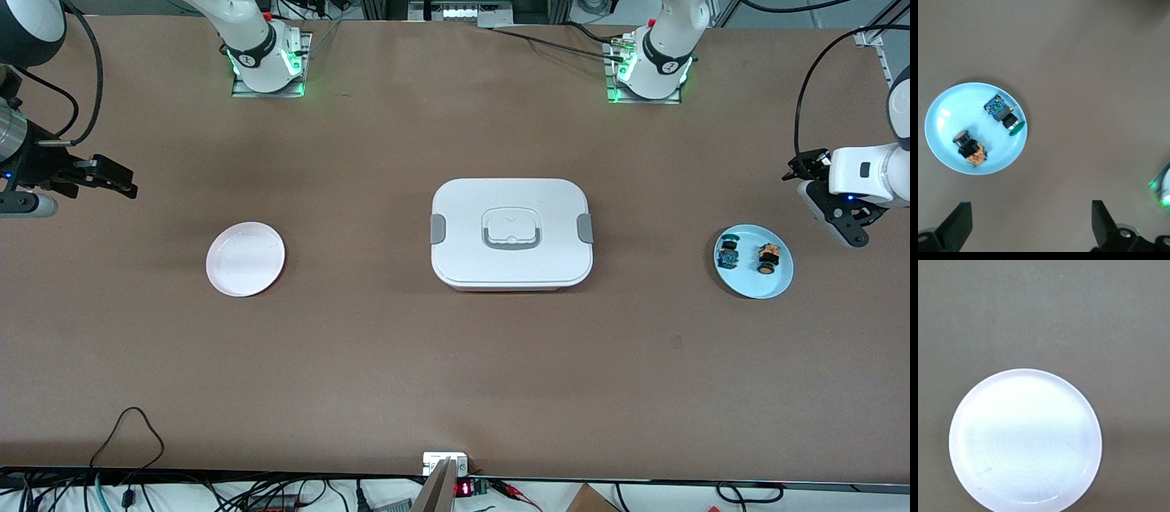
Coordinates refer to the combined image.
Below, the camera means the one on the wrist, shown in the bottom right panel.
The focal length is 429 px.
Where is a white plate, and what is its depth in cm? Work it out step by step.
Location: (1026, 442)
Opposite edges: (949, 443), (1101, 443)
Apparent span = 1101 - 949 = 152 px
Physical span ≈ 18.5 cm
Distance from the camera = focal length * physical span / apparent span = 429 * 18.5 / 152 = 52.2 cm
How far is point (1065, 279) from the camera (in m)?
0.495
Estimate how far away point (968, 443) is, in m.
0.529
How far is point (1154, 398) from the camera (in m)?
0.520
